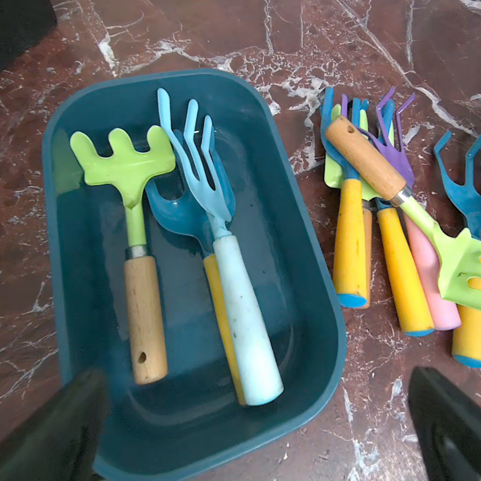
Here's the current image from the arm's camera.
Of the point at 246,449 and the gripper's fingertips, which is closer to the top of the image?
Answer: the gripper's fingertips
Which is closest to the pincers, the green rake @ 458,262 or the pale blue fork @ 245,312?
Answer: the pale blue fork
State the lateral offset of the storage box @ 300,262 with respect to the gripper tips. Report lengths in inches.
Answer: right by 1.3in
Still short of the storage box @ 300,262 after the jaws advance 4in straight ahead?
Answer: yes
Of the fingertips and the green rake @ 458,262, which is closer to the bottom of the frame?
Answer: the fingertips
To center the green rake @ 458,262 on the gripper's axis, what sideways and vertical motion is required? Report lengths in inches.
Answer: right by 6.8in, then down by 3.1in
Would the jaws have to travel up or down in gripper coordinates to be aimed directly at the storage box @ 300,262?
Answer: down
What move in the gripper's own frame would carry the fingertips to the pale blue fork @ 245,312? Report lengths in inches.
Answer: left by 0.3in, then down by 2.7in, then forward by 3.7in
